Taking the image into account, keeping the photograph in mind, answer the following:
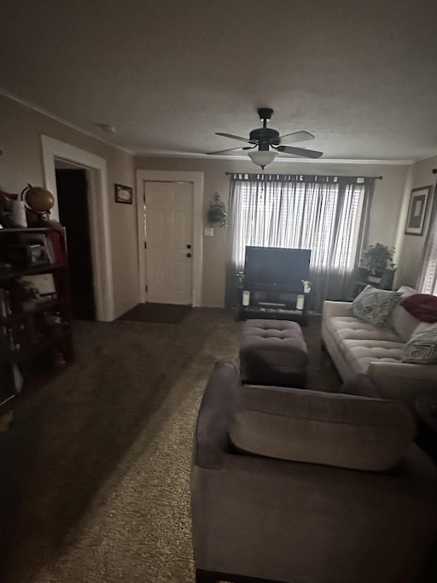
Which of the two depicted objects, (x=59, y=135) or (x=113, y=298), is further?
(x=113, y=298)

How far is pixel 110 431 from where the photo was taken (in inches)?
83.3

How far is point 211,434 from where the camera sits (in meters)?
1.09

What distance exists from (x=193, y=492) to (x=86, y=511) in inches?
34.0

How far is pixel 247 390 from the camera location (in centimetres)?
103

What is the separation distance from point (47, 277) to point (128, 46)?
7.02 feet

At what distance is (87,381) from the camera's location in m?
2.70

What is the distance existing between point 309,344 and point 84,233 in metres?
3.19

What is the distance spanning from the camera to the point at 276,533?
105 centimetres

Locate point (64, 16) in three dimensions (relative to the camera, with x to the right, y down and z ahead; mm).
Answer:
(-690, -1248, 1356)

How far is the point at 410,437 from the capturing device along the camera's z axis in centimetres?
91

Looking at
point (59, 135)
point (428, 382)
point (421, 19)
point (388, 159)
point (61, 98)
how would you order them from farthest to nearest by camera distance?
point (388, 159), point (59, 135), point (61, 98), point (428, 382), point (421, 19)

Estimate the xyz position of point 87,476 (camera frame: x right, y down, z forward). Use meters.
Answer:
(-0.75, 1.08, 1.77)

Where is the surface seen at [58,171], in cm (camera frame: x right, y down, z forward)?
(-197, -150, 376)

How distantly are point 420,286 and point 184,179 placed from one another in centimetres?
357

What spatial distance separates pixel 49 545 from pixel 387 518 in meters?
1.48

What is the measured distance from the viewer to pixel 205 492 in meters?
1.05

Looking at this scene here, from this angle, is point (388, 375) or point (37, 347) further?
point (37, 347)

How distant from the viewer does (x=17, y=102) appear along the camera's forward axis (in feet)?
8.14

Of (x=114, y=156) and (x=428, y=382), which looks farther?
(x=114, y=156)

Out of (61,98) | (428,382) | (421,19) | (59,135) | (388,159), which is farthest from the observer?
(388,159)

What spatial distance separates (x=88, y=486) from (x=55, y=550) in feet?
1.03

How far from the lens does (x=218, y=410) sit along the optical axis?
1.23m
